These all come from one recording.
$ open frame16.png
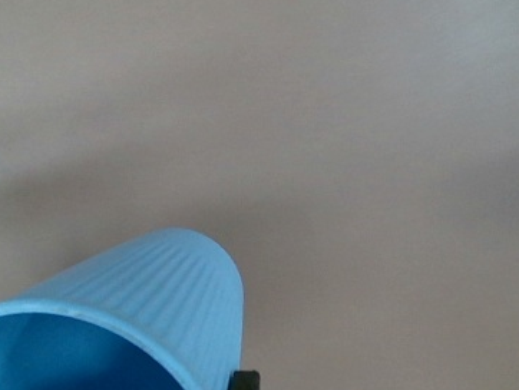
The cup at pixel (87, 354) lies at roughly 19.7 cm from the camera.
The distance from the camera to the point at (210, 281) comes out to 17.5 cm.
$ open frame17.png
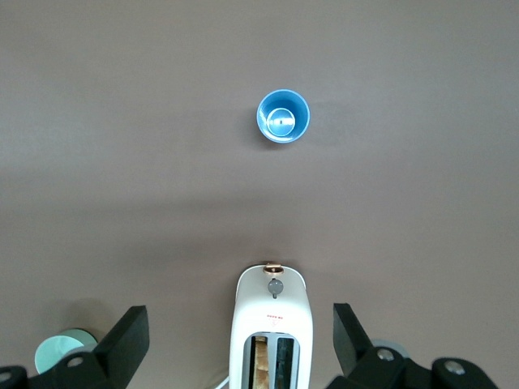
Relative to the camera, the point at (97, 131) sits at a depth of 61.0 cm.
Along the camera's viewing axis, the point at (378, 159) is 60.2 cm out.
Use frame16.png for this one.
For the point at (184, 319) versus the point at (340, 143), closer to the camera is the point at (184, 319).
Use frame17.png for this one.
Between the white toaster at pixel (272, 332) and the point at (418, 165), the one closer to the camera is the white toaster at pixel (272, 332).
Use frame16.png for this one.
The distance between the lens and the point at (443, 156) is 49.3 cm.
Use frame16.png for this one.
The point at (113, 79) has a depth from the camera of 52.6 cm.
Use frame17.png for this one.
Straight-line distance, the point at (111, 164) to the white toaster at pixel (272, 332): 43.9 cm.
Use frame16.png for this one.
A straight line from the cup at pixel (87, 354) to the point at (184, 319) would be 7.4 cm long.
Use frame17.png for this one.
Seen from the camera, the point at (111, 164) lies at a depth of 62.0 cm.
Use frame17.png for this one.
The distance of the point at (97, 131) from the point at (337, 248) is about 52.8 cm.
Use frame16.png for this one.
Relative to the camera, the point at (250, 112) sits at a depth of 51.3 cm.
